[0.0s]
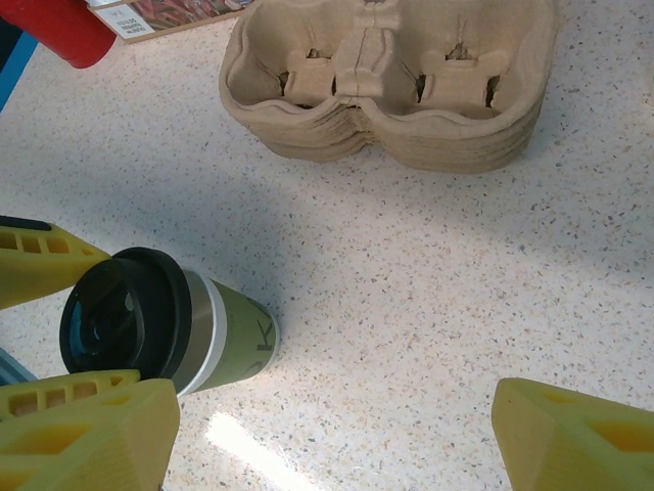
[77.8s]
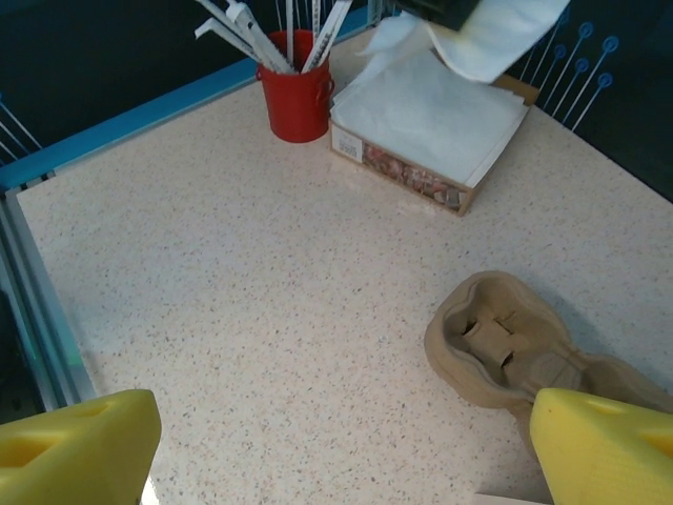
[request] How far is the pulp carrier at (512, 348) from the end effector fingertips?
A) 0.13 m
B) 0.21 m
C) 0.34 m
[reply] C
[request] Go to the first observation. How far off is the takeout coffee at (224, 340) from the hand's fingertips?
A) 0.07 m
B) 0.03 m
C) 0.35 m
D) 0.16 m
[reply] D
